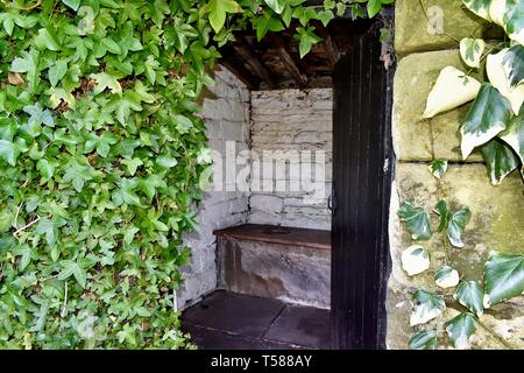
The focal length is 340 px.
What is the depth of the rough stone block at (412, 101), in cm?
101.9
